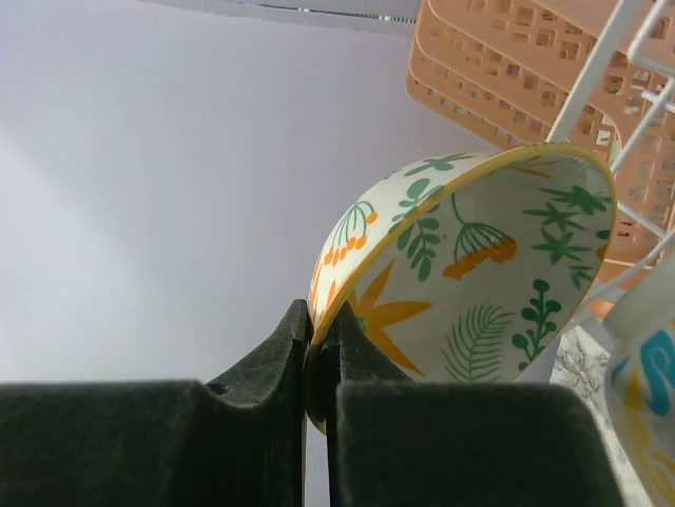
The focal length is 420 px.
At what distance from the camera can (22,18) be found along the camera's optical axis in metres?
0.63

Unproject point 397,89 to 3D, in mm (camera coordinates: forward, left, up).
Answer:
(584, -81, 234)

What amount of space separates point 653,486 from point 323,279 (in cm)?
10.3

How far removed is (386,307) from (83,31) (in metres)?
0.71

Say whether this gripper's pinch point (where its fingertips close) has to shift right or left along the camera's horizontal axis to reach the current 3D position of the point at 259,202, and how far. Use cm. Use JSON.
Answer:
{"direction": "left", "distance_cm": 11.1}

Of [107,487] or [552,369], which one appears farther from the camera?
[552,369]

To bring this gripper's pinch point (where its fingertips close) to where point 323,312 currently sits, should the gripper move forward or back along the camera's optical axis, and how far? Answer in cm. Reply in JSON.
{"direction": "back", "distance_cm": 3.6}

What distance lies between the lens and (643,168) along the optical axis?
0.35m

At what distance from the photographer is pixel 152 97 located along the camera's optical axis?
622mm

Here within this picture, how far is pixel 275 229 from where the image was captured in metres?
0.62

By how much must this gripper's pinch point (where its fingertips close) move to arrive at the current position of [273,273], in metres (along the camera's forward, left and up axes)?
(0.476, 0.092, -0.008)

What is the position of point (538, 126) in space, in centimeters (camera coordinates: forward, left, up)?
(50.2, -24.2, 15.7)

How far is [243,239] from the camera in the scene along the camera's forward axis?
0.62 metres

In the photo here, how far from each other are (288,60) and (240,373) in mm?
598

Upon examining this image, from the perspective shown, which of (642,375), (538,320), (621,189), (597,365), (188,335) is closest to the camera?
(642,375)

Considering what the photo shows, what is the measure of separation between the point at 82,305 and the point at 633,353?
0.74 metres

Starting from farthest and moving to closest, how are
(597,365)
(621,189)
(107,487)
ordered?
1. (597,365)
2. (621,189)
3. (107,487)

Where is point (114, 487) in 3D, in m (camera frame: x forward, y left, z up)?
(0.030, 0.016, -0.017)

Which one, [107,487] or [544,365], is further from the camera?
[544,365]

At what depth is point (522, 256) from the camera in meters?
0.17

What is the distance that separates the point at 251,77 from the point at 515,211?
1.771 feet

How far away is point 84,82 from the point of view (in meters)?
0.63

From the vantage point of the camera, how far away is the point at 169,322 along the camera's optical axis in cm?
64.9

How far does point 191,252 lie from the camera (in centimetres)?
63.6

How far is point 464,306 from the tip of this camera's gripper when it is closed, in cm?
7.3

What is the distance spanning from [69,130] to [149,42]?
186 mm

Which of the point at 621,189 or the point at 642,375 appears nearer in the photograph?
the point at 642,375
